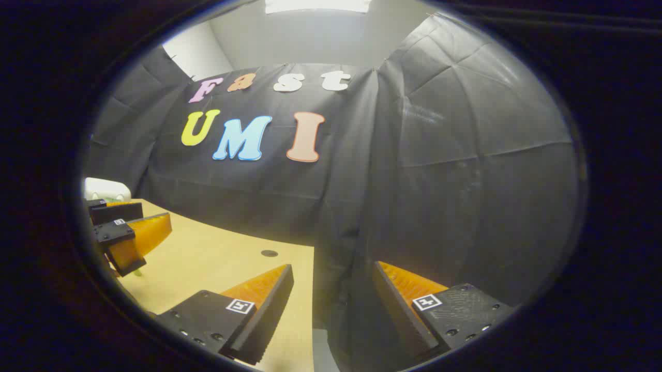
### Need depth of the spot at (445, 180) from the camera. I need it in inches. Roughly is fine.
Somewhere near 14 in.

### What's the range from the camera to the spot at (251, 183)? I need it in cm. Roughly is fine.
Roughly 77 cm.

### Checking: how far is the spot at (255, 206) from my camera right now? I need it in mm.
That's 762 mm.

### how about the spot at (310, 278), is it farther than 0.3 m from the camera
Yes.

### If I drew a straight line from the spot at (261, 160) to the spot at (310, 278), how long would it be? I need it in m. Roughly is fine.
Roughly 0.67 m in a straight line.

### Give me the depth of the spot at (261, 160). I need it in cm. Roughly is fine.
78 cm from the camera.

